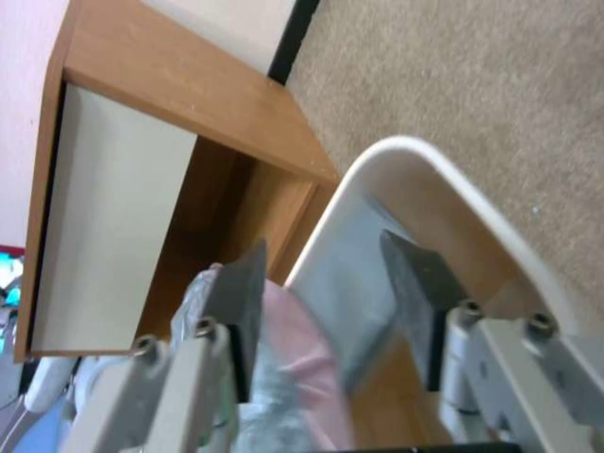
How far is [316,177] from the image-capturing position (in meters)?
0.546

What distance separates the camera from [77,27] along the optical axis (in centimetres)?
38.4

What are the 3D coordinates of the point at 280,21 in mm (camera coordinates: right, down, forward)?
(-51, -361, 721)

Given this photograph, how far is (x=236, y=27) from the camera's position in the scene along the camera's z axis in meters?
0.688

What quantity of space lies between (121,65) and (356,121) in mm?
387

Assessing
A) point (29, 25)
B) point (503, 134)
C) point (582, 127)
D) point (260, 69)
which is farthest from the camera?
point (260, 69)

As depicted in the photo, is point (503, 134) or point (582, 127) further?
point (503, 134)

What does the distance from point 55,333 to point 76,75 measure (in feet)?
1.090

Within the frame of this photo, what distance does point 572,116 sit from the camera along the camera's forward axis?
0.330 meters

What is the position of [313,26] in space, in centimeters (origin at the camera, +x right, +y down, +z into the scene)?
(2.4, -35.9, 73.5)

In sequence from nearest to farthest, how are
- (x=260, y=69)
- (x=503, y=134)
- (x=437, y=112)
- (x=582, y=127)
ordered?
(x=582, y=127), (x=503, y=134), (x=437, y=112), (x=260, y=69)

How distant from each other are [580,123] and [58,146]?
575 millimetres

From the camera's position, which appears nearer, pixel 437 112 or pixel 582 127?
pixel 582 127

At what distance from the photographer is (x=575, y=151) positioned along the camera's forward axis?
32.4 centimetres

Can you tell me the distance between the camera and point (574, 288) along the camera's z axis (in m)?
0.309

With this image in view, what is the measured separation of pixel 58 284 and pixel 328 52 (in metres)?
0.591

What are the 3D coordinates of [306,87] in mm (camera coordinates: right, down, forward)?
(8, -246, 727)

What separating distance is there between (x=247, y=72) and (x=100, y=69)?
363 mm

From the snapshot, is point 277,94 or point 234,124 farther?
point 277,94

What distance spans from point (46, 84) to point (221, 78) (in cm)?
29.8

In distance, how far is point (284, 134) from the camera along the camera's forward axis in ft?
1.856

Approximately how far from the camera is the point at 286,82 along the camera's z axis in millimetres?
792

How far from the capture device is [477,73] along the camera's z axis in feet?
1.378
